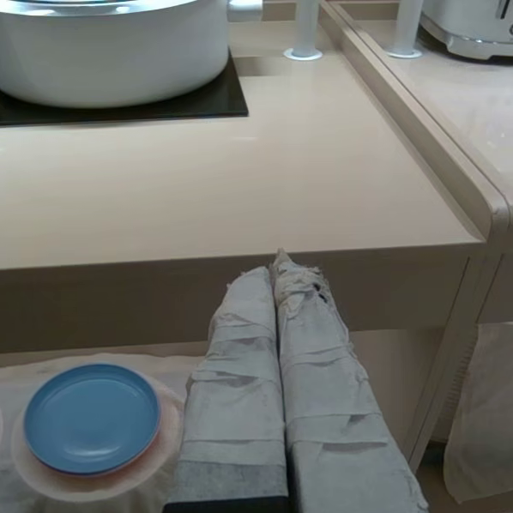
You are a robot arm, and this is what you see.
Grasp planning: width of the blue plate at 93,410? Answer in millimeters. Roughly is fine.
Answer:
Around 193 mm, I'd say.
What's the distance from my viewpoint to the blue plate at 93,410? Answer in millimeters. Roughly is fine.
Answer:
Around 819 mm.
